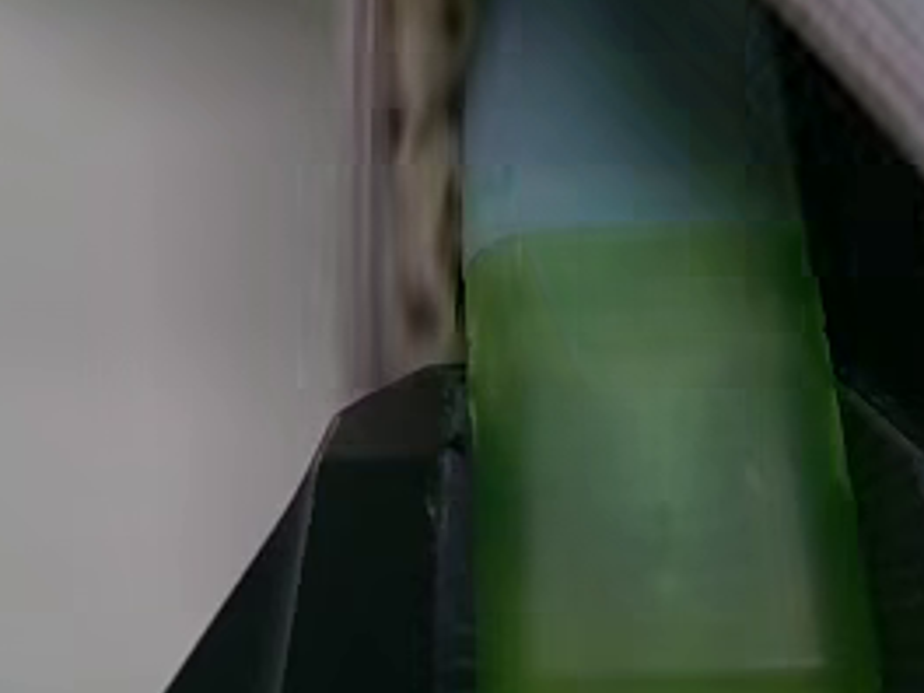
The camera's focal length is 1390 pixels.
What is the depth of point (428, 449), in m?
0.08
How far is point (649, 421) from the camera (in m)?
0.09
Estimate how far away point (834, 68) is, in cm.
9.4
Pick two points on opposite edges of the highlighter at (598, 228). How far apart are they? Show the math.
Real size ≈ 2.4 cm
Endpoints: (462, 235), (798, 219)
Apparent size = √((798 - 462)² + (235 - 219)²) = 336 px
